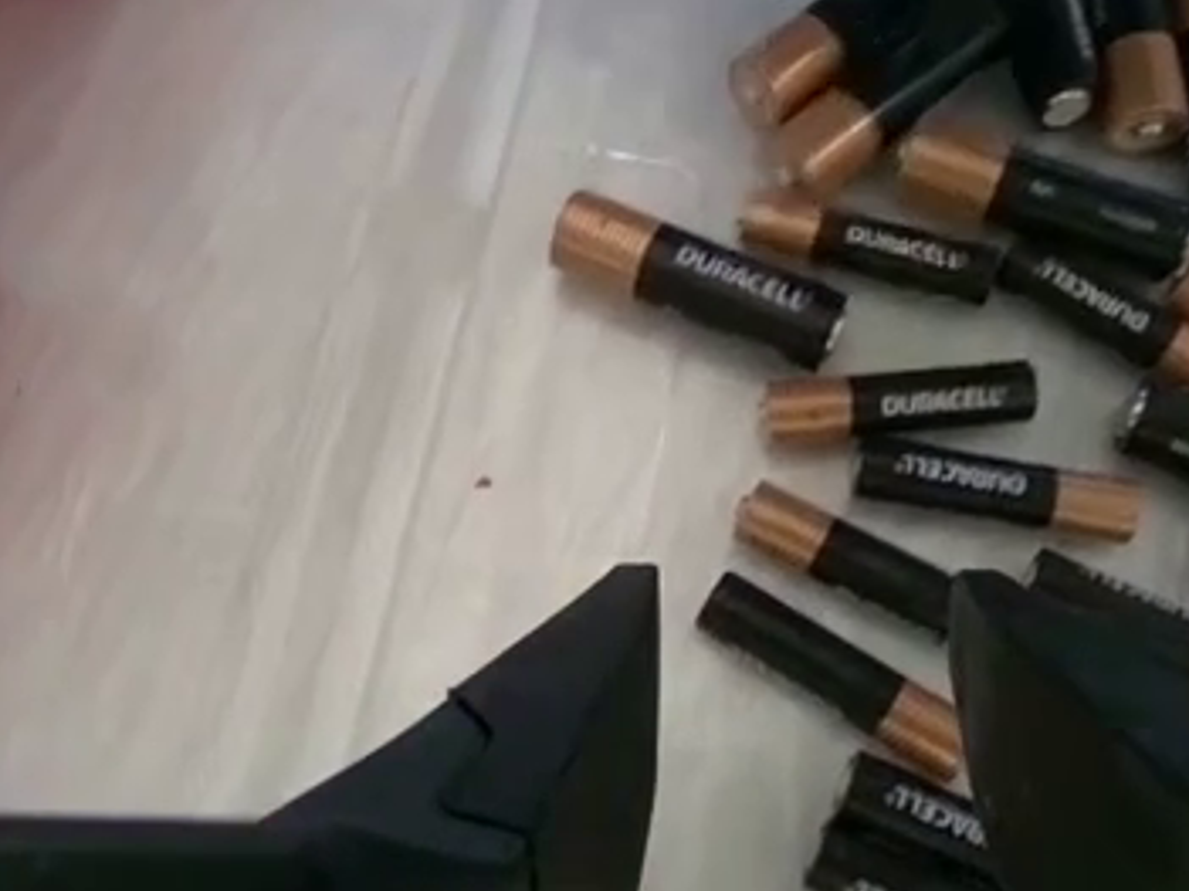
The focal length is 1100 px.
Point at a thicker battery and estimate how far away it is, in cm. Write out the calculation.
Location: (652, 262)
Opposite edges: (556, 224), (834, 334)
Span in the image = sqrt((834 - 556)^2 + (334 - 224)^2) = 299 px
Actual span: about 4.8 cm
Depth = focal length * actual span / span in the image = 1100 * 4.8 / 299 = 17.7 cm
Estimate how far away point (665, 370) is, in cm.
18.3
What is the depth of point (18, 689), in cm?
16.4
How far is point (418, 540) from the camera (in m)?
0.173
